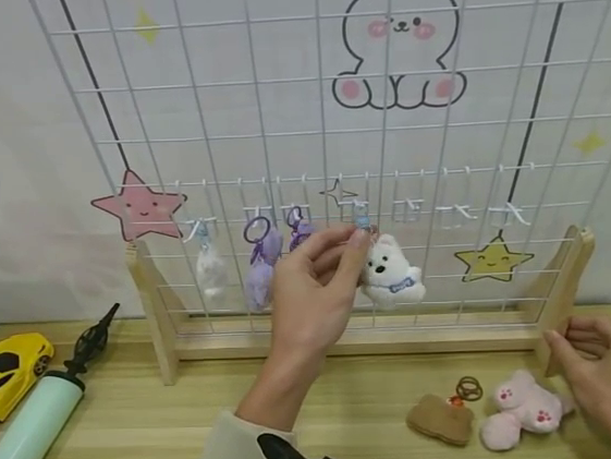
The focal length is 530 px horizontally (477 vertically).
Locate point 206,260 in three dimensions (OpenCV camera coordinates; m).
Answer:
(-0.099, 0.034, 0.528)

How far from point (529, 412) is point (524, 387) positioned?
1.30 inches

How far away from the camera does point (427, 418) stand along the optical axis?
21.64 inches

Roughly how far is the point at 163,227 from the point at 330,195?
8.22 inches

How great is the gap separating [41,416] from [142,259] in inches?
8.58

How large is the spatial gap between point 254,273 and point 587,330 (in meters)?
0.363

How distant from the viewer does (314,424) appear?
0.568 meters

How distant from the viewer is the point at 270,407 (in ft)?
1.290

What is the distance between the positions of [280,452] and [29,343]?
0.420m

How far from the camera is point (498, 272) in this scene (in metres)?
0.638

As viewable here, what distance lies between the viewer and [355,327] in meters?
0.629

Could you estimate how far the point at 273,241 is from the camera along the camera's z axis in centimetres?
51.3

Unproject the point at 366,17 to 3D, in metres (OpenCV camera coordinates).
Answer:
(0.051, -0.192, 0.466)

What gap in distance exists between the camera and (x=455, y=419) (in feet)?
1.787

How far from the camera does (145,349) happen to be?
0.679 metres

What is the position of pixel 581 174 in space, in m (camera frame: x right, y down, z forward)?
(0.277, -0.061, 0.550)

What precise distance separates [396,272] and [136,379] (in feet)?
1.223

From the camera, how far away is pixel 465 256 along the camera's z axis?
0.633 m
